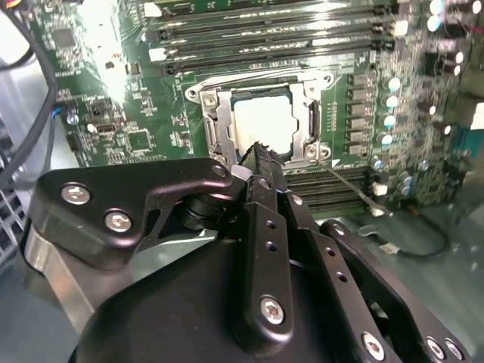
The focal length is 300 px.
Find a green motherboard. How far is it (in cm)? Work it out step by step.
Position in the image: (345, 85)
Edge pixels: (68, 106), (445, 106)
Size in the image = 445 − 68 = 377 px
Real size ≈ 27.2 cm
Distance = focal length × real size ÷ size in the image = 300 × 27.2 ÷ 377 = 21.6 cm
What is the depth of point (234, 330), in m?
0.061
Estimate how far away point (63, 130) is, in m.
0.216
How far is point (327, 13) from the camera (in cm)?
18.6
